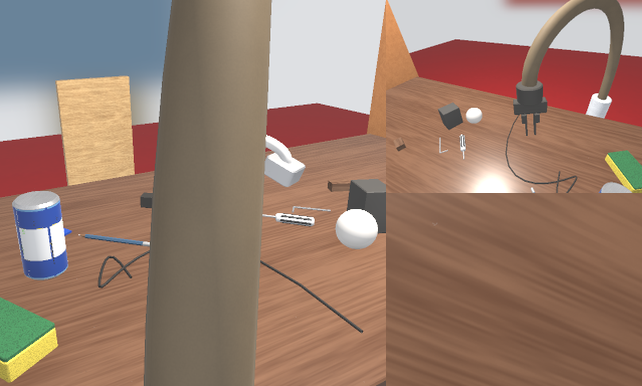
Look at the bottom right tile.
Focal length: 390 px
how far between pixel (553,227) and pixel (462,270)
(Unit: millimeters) approx 49 millimeters
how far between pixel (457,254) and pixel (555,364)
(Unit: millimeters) approx 83 millimeters
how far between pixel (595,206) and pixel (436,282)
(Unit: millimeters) approx 84 millimeters
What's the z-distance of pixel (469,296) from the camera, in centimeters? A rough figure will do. Looks like 20 centimeters.
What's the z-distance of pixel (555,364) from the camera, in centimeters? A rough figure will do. Estimated at 22 centimeters.
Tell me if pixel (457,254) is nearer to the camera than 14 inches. Yes
